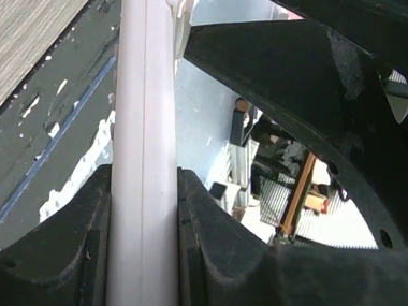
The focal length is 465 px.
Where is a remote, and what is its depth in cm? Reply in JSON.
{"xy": [144, 69], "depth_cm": 12.9}
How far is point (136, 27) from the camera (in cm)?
13.7
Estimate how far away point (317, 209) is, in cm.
288.2
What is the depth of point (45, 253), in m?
0.075
